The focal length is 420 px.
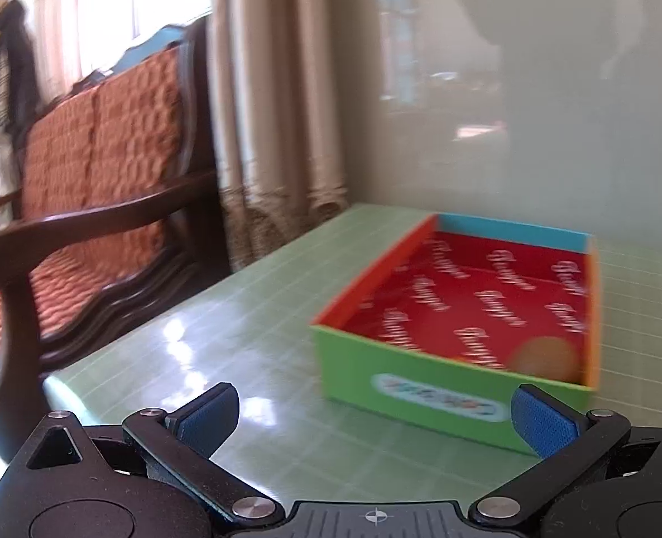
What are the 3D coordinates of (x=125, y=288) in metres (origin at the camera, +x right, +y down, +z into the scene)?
(-0.384, 0.033, 0.710)

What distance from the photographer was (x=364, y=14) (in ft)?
2.005

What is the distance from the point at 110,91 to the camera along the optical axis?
93.3 centimetres

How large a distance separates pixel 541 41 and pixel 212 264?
69.0 centimetres

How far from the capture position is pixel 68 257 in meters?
1.199

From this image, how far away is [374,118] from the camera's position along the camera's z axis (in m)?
0.675

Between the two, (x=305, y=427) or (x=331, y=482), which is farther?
(x=305, y=427)

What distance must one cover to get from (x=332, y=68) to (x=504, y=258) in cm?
43.0

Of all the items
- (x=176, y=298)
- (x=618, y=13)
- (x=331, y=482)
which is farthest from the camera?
(x=176, y=298)

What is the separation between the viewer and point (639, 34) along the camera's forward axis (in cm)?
37.5

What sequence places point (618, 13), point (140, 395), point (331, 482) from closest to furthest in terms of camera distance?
point (331, 482)
point (140, 395)
point (618, 13)

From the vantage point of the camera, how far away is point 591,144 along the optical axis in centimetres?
47.9

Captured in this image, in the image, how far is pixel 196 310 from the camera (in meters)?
0.401

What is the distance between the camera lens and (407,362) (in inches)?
8.64

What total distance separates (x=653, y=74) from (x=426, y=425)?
0.532 m

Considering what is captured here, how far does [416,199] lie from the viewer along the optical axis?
682mm

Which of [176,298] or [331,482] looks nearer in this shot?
[331,482]

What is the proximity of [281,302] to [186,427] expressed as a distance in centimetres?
30.5

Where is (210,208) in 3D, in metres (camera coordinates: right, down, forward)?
(-0.226, -0.114, 0.755)

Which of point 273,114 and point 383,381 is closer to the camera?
point 383,381

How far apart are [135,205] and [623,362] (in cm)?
68.2

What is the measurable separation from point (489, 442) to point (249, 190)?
0.558 meters

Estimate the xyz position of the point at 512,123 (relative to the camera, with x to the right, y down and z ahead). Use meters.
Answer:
(0.259, -0.215, 0.540)
